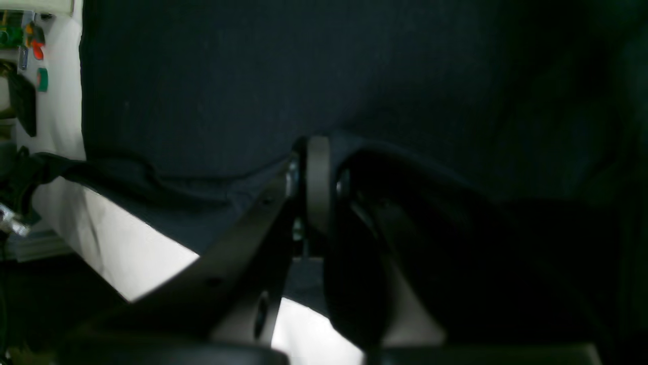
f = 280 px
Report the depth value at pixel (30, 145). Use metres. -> I'd estimate 0.776 m.
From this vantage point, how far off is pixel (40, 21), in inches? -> About 24.3 in.
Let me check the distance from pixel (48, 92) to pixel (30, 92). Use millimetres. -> It's about 167 mm.
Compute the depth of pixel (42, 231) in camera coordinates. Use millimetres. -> Depth: 730 mm.
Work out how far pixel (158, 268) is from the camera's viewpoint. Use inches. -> 13.6 in or so.
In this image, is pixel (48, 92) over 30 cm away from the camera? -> yep
